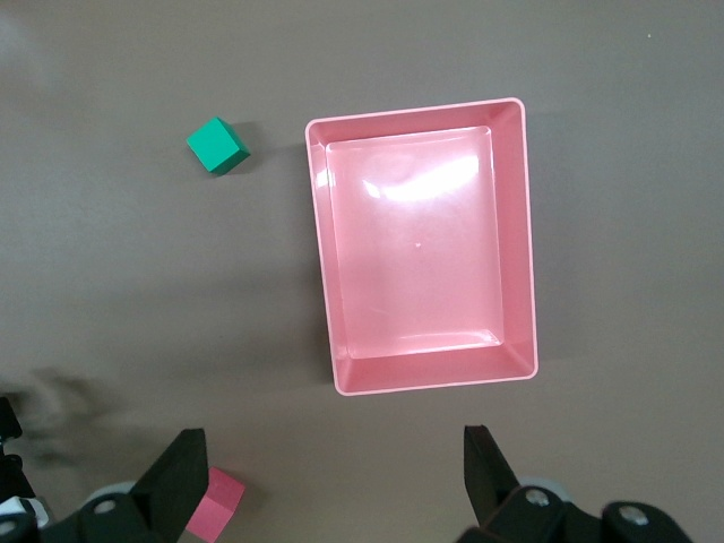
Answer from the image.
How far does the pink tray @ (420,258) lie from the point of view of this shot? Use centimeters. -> About 59.6 centimeters.
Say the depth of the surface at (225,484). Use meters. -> About 0.632 meters.
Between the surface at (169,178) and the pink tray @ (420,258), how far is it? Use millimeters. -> About 356 millimeters.
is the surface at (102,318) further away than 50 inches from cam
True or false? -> False.
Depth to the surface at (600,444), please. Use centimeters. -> About 62.8 centimeters.
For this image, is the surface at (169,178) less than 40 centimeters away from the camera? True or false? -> False.
